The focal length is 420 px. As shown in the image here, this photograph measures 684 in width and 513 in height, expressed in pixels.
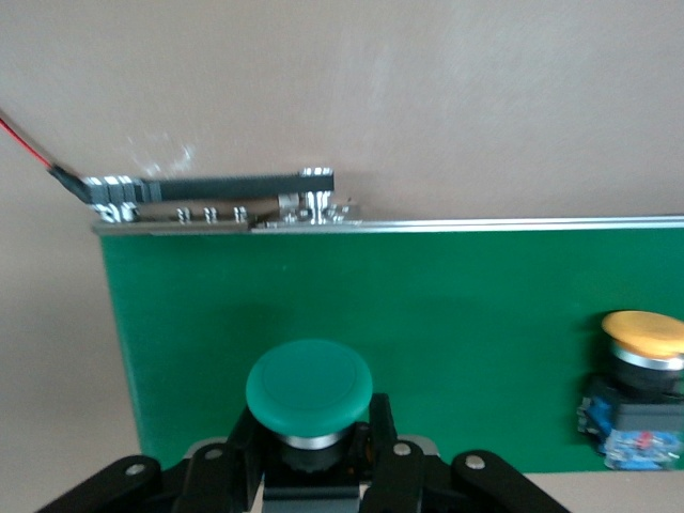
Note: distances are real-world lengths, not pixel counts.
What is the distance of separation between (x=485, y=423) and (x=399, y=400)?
0.169 ft

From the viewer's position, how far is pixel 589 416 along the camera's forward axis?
22.9cm

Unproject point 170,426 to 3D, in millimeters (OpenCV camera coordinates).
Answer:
(-100, 95, 235)

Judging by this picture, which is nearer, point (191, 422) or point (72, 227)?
point (191, 422)

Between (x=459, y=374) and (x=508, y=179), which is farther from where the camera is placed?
(x=508, y=179)

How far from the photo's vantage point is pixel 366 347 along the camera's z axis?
0.722ft

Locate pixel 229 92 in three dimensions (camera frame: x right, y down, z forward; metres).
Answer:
(-0.071, -0.103, 0.251)

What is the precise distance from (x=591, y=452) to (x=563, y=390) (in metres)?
0.046

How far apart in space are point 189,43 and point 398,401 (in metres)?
0.240

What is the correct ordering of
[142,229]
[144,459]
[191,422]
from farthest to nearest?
[191,422], [142,229], [144,459]

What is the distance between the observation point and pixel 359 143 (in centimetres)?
26.0

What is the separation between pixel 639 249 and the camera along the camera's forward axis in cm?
20.6

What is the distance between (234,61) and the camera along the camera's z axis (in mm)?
246

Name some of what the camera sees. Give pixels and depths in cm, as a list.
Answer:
- green-capped button [309,387]: 13.0 cm
- yellow-capped button [641,385]: 20.8 cm

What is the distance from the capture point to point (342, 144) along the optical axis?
260mm

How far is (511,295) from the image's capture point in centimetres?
21.3

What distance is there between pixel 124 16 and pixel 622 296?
0.318m

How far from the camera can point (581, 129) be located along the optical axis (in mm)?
259
